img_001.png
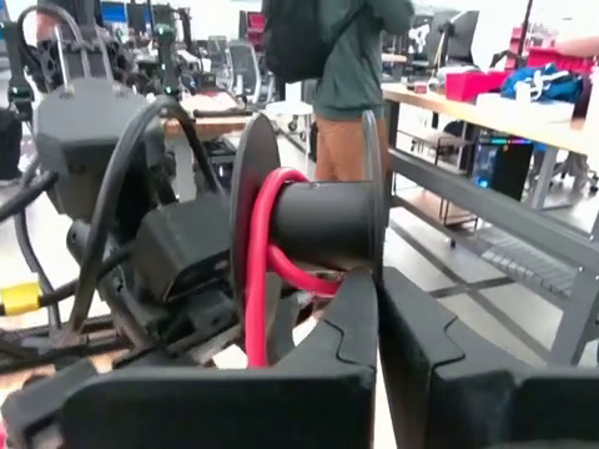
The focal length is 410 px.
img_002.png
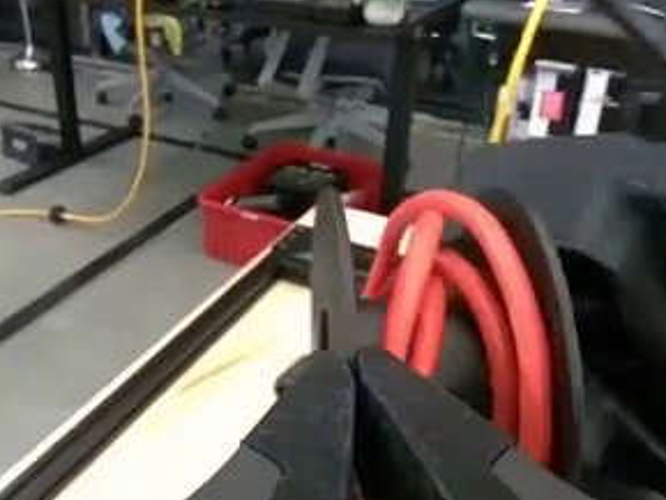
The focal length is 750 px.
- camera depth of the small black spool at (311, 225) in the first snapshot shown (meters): 0.12
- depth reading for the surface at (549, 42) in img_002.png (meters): 1.01
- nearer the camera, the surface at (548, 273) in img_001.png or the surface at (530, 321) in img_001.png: surface at (548, 273) in img_001.png
